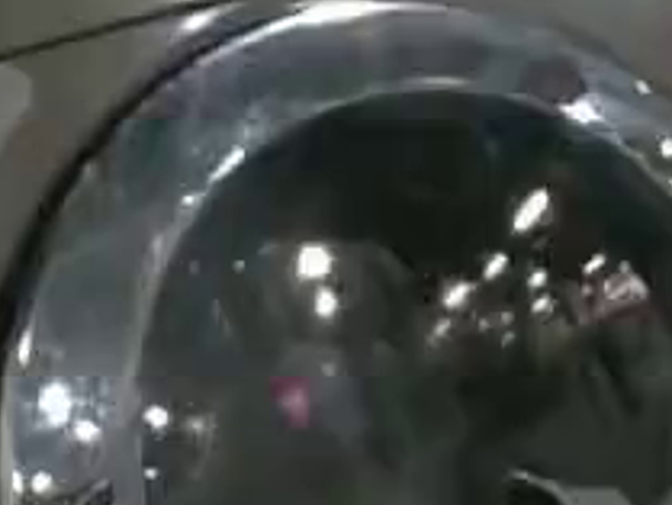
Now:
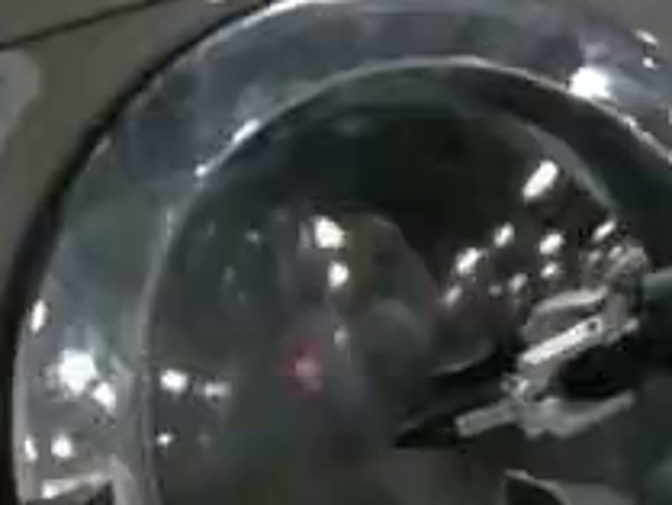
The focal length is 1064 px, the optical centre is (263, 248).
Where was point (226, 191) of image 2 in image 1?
[218, 215]
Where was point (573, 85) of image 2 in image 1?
[570, 112]
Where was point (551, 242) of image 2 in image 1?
[540, 275]
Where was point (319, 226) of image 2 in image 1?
[308, 255]
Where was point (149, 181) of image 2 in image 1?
[140, 205]
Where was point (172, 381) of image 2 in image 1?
[157, 419]
